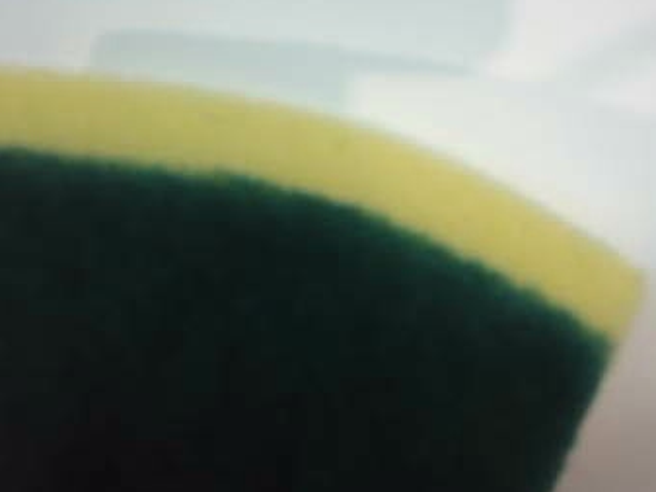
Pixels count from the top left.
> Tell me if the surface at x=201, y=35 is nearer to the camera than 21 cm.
yes
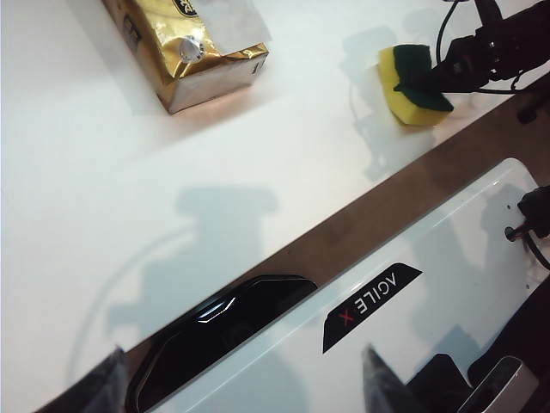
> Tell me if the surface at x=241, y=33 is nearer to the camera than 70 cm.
yes
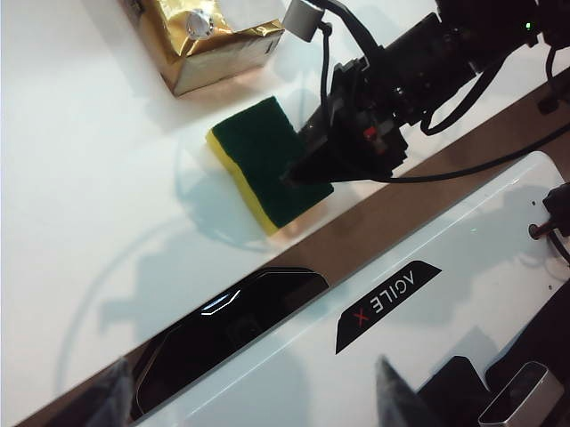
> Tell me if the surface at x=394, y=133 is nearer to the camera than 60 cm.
yes
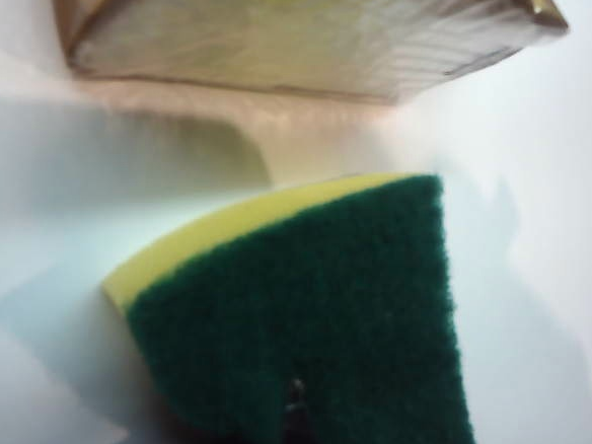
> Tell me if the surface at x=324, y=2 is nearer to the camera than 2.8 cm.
no
